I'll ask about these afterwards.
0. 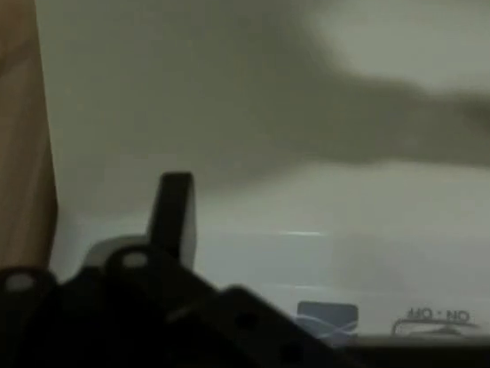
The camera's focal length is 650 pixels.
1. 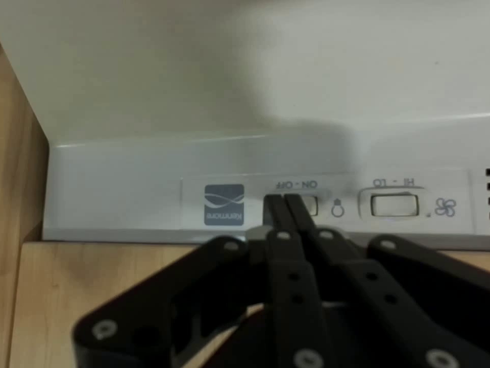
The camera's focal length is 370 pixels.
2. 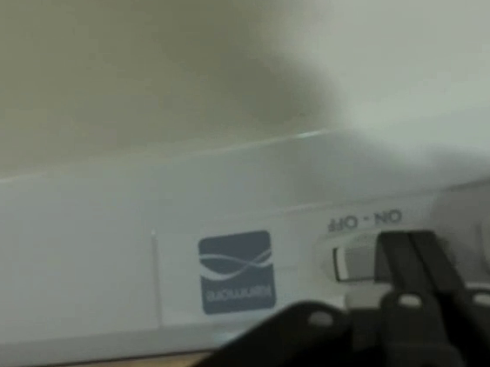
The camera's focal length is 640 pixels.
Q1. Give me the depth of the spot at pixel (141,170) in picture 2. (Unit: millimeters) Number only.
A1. 213

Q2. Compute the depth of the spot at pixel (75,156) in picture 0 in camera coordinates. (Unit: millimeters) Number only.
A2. 260

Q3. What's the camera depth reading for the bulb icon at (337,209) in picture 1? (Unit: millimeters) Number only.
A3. 200

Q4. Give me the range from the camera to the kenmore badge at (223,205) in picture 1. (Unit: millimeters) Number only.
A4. 214

